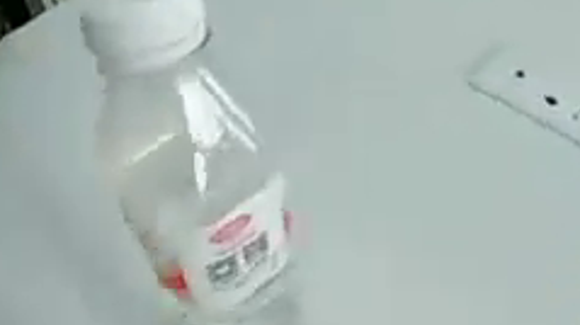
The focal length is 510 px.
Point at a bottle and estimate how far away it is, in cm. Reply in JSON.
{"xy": [200, 190], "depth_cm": 15.0}
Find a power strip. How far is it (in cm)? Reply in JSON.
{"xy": [501, 78], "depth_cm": 32.2}
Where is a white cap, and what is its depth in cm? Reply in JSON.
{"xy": [144, 20], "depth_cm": 11.5}
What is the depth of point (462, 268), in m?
0.243
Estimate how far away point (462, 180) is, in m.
0.276
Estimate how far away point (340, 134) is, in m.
0.318
